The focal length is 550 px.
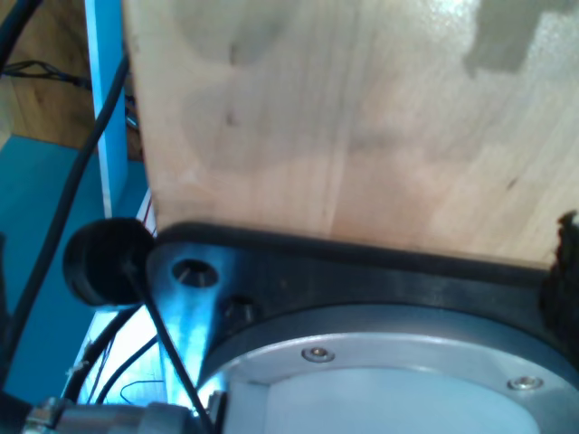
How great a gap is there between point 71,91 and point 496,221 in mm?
1239

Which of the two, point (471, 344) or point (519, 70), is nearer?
point (519, 70)

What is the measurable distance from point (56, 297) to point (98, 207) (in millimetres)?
218

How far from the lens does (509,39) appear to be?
0.09m

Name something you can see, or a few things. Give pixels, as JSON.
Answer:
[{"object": "black base ring", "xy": [362, 272]}]

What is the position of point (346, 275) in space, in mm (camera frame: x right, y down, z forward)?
(14, 13, 129)

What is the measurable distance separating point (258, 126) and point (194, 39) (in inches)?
0.79

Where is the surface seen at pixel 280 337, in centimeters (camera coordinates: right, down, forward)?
(-0.2, 2.9, 13.9)

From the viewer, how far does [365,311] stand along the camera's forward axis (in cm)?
13.4

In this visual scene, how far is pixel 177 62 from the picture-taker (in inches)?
3.81

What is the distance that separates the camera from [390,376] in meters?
0.14

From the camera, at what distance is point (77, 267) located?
0.445 feet

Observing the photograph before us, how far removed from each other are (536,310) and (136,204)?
1203 millimetres

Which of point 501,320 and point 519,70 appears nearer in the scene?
point 519,70

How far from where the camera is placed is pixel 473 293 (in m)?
0.13

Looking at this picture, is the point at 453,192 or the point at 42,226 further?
the point at 42,226

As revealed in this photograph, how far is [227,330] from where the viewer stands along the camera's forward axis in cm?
15.1

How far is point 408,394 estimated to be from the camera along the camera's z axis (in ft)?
0.44
